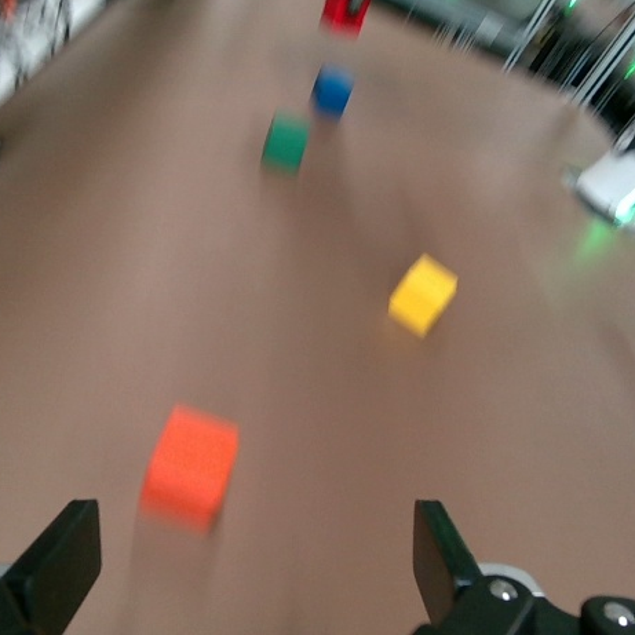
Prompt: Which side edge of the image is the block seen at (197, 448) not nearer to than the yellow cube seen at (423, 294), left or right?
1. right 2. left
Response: 1

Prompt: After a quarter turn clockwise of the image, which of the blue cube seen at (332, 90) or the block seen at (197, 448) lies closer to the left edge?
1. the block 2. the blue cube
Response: 1

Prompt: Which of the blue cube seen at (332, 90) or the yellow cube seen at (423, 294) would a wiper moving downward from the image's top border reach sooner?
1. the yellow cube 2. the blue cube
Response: 2

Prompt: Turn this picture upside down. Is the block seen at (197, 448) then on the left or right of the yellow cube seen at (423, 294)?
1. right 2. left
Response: 1

